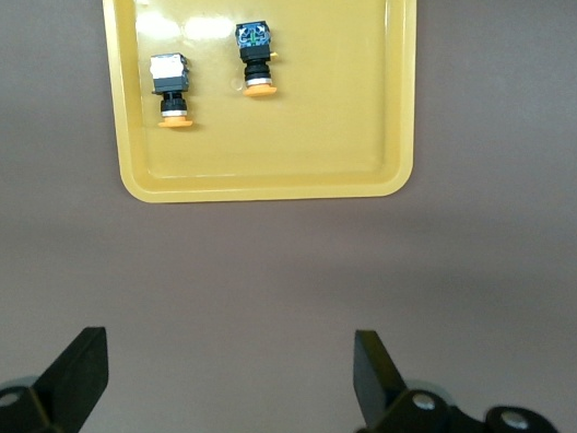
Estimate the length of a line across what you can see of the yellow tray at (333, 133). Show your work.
True size ~ 33.5 cm
Edge pixels: (112, 84), (413, 68)
Size in pixels = sqrt((413 - 112)**2 + (84 - 68)**2) = 301 px
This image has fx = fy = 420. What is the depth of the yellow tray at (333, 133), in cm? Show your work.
Distance = focal length * true size / size in pixels = 420 * 33.5 / 301 = 46.7 cm
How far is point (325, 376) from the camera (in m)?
0.56
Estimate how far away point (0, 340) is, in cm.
57.4
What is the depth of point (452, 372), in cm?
54.9
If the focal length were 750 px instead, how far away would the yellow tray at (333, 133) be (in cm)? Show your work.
Distance = focal length * true size / size in pixels = 750 * 33.5 / 301 = 83.5 cm
